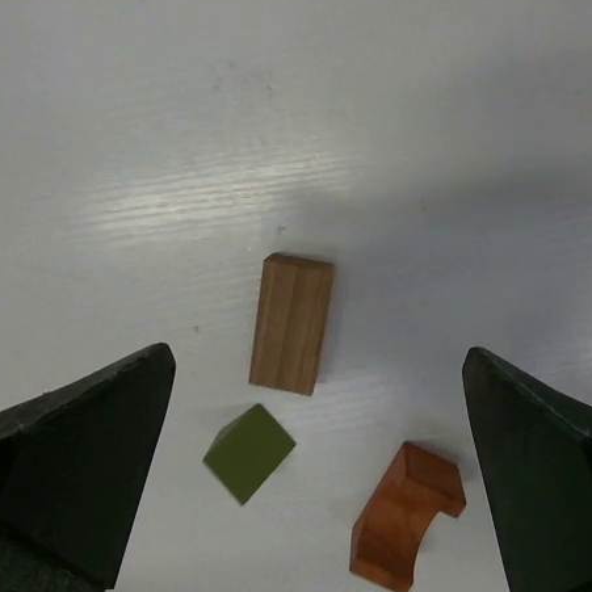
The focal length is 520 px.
> How far off is the brown block at (296, 284) from the hand's fingertips?
About 7.7 cm.
> What forward advance puts the fingertips level with the olive-green block at (250, 448)?
About 2.0 cm.
> Should you shift left or right to be lined up with the olive-green block at (250, 448)?
Left.
